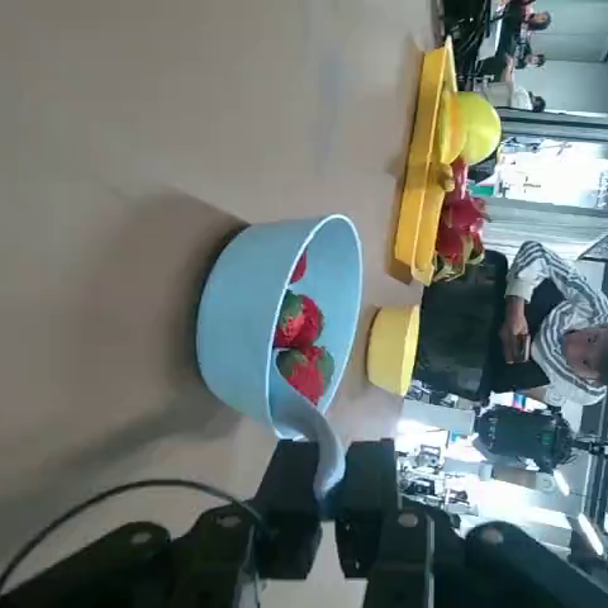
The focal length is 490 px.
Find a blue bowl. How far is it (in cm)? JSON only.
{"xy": [246, 284], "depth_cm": 21.1}
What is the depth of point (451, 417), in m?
2.543
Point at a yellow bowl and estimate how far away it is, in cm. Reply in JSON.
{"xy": [395, 328], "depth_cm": 58.2}
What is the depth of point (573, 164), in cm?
640.9
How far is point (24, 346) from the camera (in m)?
0.144
